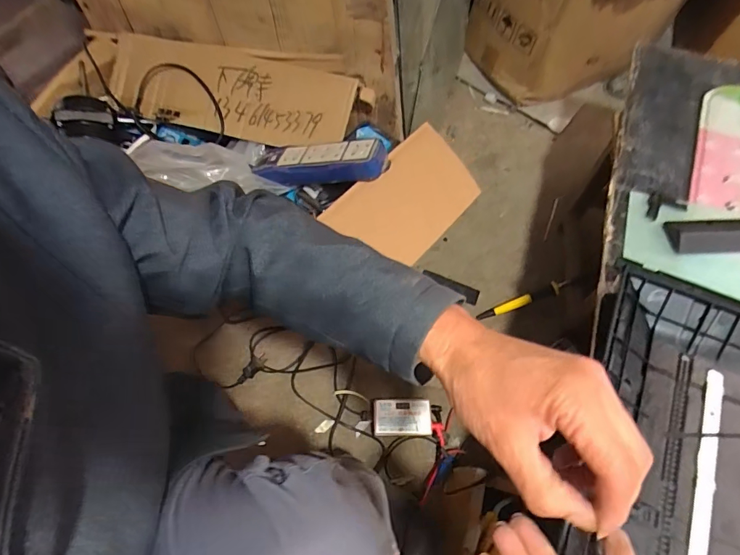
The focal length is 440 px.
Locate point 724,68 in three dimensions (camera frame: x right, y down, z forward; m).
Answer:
(0.551, -0.325, 0.677)

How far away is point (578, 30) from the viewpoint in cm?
87.7

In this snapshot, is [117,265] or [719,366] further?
[719,366]

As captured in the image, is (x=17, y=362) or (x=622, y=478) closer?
(x=17, y=362)

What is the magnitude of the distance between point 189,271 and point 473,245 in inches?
25.60

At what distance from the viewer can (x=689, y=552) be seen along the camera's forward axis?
1.302 ft

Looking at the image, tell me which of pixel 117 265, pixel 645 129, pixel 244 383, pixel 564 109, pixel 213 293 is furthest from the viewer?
pixel 564 109

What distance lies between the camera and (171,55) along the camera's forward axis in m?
0.652

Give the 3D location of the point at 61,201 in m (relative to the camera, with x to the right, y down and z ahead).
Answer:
(-0.163, -0.040, 0.231)

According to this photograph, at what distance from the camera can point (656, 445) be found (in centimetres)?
44.4

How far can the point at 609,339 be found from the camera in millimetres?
468

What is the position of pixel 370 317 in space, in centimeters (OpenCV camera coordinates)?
(0.1, 2.8, 29.7)

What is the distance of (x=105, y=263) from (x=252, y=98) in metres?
0.479

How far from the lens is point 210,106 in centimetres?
65.3

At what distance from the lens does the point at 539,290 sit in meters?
0.813

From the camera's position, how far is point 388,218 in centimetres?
59.5

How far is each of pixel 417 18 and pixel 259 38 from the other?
23.8 cm

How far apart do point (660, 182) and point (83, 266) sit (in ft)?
2.223

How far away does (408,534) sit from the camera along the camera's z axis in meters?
0.621

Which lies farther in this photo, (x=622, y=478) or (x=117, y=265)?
(x=117, y=265)

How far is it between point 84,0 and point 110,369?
688 mm

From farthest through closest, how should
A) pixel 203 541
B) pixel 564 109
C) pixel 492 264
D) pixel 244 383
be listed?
1. pixel 564 109
2. pixel 492 264
3. pixel 244 383
4. pixel 203 541

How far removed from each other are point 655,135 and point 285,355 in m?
0.684
